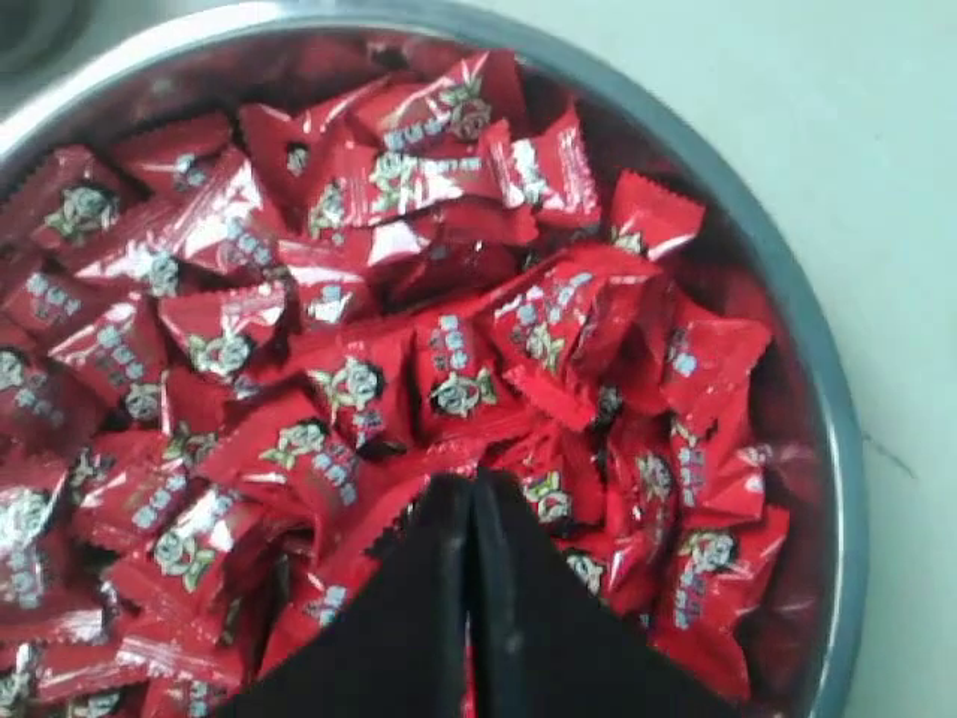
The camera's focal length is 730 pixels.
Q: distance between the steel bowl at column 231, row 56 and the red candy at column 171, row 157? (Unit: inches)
1 in.

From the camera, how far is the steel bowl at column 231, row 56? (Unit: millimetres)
177 mm.

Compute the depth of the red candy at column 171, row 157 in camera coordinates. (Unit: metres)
0.18 m.

